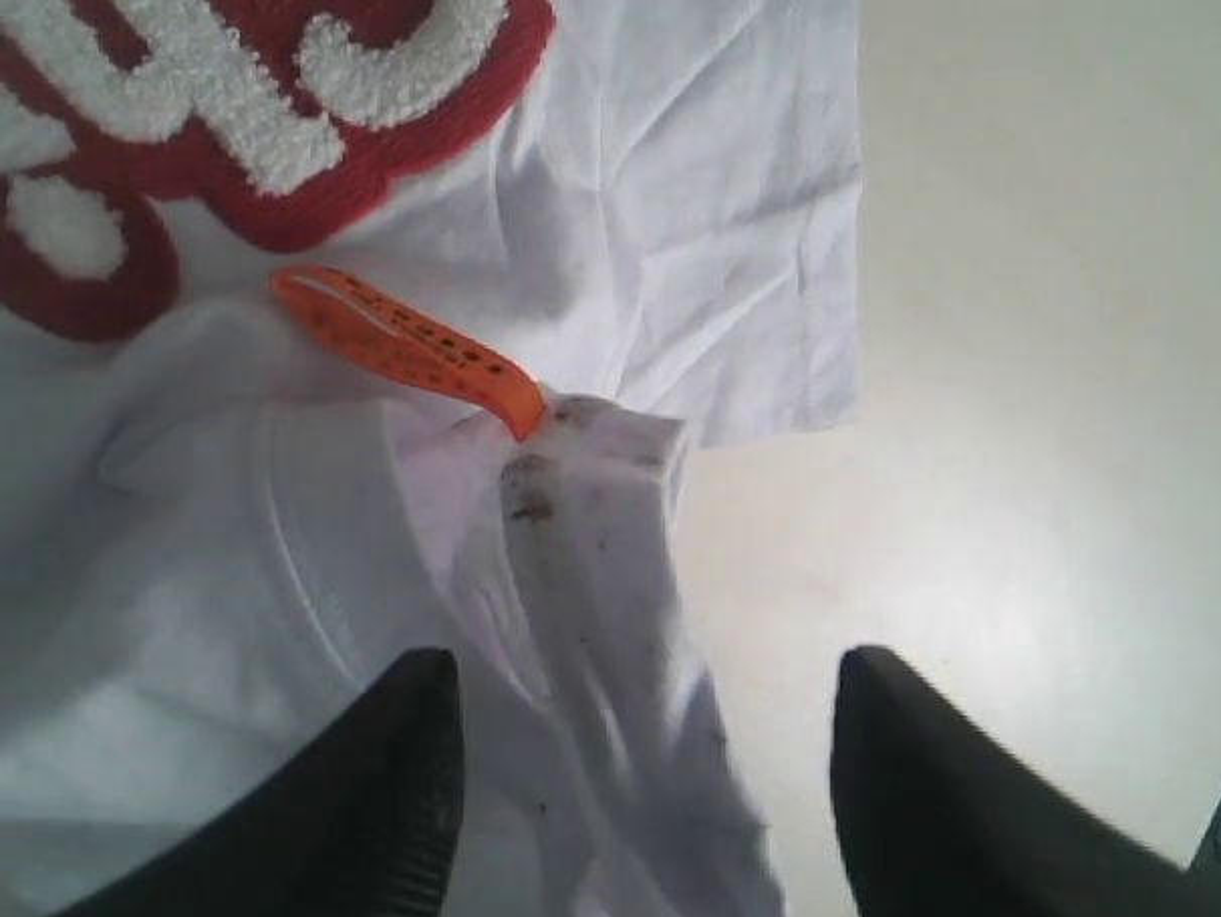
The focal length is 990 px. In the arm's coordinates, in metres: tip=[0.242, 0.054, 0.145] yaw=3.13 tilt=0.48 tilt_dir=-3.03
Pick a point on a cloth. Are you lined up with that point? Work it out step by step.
Cloth: at (244, 518)
Going straight down, the gripper lands at: (528, 590)
Gap right in the picture: about -0.037 m
Gap up in the picture: about 0.011 m
Picture right, in the arm's axes = (cos(yaw), sin(yaw)) = (cos(3.13), sin(3.13)) = (-1.000, 0.012)
Picture up, in the arm's axes = (-sin(yaw), cos(yaw)) = (-0.012, -1.000)
Move = gap right * picture right + gap up * picture up = -0.037 * (-1.000, 0.012) + 0.011 * (-0.012, -1.000) = (0.037, -0.011) m
Goal = tip + move = (0.242, 0.054) + (0.037, -0.011) = (0.279, 0.043) m
Length of the move = sqrt(0.037^2 + (-0.011)^2) = 0.039 m
Lined up (within 0.02 m)? 0.039 >= 0.02, so no
